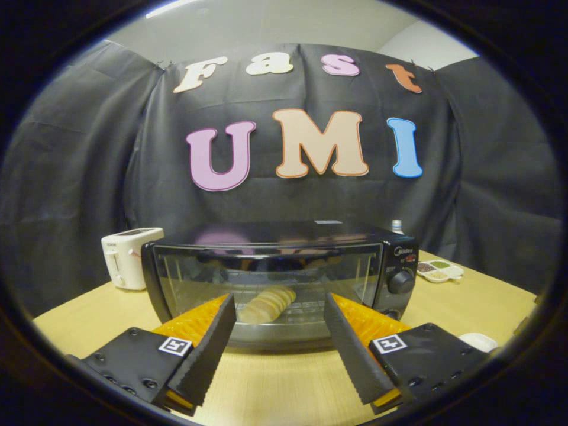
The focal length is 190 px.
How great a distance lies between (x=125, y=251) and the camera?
13.01 inches

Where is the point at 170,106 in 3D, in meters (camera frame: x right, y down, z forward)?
(-0.536, -0.585, 0.663)

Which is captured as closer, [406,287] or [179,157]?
[406,287]

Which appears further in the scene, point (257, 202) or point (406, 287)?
point (257, 202)

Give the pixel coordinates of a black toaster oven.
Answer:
[280,278]

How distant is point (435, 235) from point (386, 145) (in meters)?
0.54

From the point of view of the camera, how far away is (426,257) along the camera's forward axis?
21.97 inches

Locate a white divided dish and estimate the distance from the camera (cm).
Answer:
(438,270), 41.5 cm

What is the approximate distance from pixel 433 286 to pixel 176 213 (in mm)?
922

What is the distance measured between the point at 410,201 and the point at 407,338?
2.619 feet

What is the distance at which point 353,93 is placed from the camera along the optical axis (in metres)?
0.63

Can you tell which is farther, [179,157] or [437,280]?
[179,157]

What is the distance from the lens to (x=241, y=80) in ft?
2.11

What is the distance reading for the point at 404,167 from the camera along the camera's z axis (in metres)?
0.67

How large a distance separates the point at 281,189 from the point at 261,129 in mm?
272

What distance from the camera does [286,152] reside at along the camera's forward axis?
664 mm

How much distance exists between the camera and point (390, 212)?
689 millimetres

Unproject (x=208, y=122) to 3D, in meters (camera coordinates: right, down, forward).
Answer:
(-0.303, -0.422, 0.663)

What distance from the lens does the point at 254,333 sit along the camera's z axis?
181 mm

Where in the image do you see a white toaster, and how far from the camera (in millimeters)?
(126, 257), 333 millimeters
